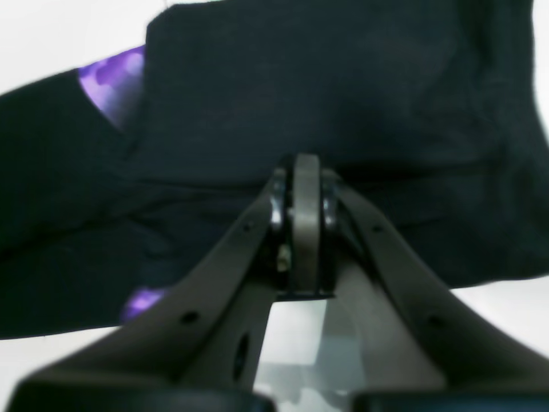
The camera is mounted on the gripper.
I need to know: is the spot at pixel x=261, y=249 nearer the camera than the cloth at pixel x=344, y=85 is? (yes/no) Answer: yes
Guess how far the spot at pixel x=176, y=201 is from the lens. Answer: 0.182 m
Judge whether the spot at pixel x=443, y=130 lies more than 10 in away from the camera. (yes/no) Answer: no
